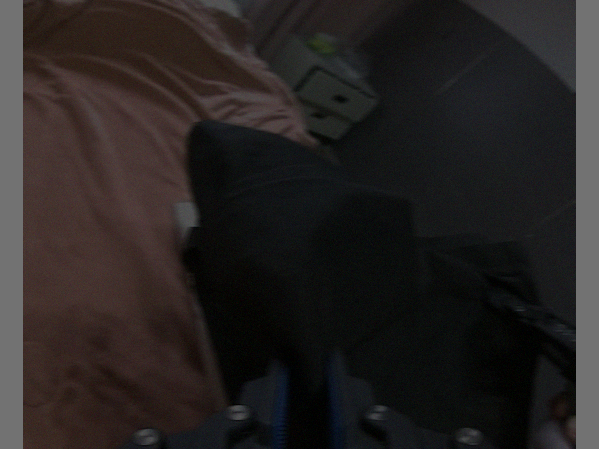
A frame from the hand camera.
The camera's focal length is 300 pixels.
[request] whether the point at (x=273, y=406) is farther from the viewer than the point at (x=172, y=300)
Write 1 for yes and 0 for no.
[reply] 0
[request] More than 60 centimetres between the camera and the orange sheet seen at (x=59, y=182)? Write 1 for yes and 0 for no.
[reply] 0
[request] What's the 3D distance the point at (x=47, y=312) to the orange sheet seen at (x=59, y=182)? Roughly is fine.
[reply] 14 centimetres
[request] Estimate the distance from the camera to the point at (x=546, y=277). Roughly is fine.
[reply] 77 centimetres
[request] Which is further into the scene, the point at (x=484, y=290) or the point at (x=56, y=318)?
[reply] The point at (x=484, y=290)
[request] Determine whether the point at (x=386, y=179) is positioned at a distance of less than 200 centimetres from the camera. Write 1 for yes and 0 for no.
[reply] 1
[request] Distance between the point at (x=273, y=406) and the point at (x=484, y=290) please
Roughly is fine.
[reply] 25 centimetres
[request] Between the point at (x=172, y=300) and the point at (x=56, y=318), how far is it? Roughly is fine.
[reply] 11 centimetres
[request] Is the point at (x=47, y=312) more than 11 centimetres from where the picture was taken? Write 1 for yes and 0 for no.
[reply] 1
